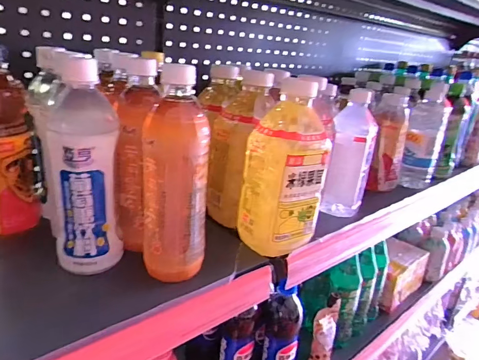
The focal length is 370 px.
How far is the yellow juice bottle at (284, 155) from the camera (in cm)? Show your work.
Endpoints: (302, 79), (267, 257)
True size ≈ 21.7 cm
Size in pixels = sqrt((302 - 267)^2 + (257 - 79)^2) = 181 px
Distance from the camera = focal length * true size / size in pixels = 370 * 21.7 / 181 = 44.4 cm
